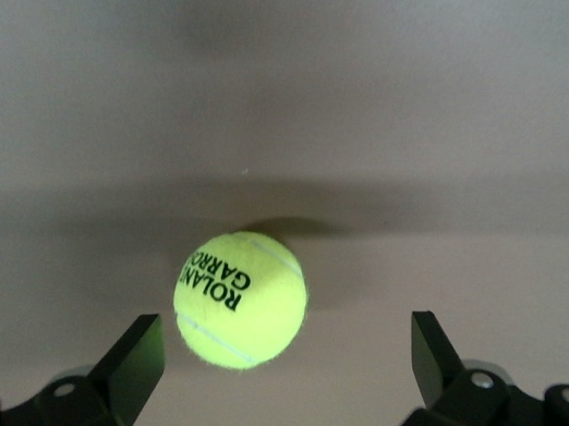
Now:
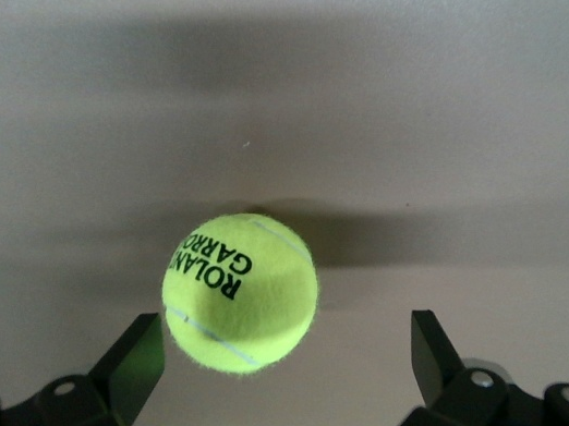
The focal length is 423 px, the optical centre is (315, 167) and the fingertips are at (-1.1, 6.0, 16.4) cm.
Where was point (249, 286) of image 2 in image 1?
[248, 299]
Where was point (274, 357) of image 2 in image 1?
[268, 356]
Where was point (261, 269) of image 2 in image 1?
[257, 285]
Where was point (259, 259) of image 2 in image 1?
[257, 277]
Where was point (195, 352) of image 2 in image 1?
[203, 352]
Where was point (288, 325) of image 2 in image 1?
[280, 331]
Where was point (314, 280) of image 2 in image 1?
[303, 291]
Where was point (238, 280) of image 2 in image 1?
[238, 295]
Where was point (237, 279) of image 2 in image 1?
[237, 294]
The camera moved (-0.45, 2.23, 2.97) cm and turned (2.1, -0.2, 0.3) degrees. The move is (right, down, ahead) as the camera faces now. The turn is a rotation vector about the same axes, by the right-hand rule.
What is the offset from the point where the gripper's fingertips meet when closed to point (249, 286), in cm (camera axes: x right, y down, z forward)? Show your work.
Match in image 1: (248, 299)
Lens distortion: small
With the camera's turn undone = (248, 299) rotated by (-2.1, 0.2, -0.3) degrees = (249, 316)
Parallax in y = 316 − 286 = 30 px
Pixels from centre = 316 − 167 = 149 px
Depth = (focal length × move down − pixels from centre × move ahead) / parallax = (423 × 2.23 − 149 × 2.97) / 30 = (943.29 − 442.53) / 30 = 500.76 / 30 = 16.7 cm
Right of the camera = (x − centre x) × depth / focal length = (249 − 315) × 16.7 / 423 = -2.6 cm
Down from the camera = (y − centre y) × depth / focal length = (286 − 167) × 16.7 / 423 = 4.7 cm
Offset = (right, down, depth) − fingertips = (-2.6, 4.7, 16.7) − (-1.1, 6.0, 16.4) = (-1.5, -1.3, 0.3) cm
Between the fingers? maybe
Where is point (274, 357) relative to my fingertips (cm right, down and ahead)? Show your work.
Match in image 1: (268, 356)
Lens distortion: small
With the camera's turn undone = (268, 356) rotated by (-2.1, 0.2, -0.3) degrees = (270, 375)
Parallax in y = 375 − 357 = 18 px
Pixels from centre = 375 − 167 = 208 px
Depth = (focal length × move down − pixels from centre × move ahead) / parallax = (423 × 2.23 − 208 × 2.97) / 18 = (943.29 − 617.76) / 18 = 325.53 / 18 = 18.1 cm
Right of the camera = (x − centre x) × depth / focal length = (274 − 315) × 18.1 / 423 = -1.8 cm
Down from the camera = (y − centre y) × depth / focal length = (357 − 167) × 18.1 / 423 = 8.1 cm
Offset = (right, down, depth) − fingertips = (-1.8, 8.1, 18.1) − (-1.1, 6.0, 16.4) = (-0.7, 2.1, 1.7) cm
Between the fingers? no
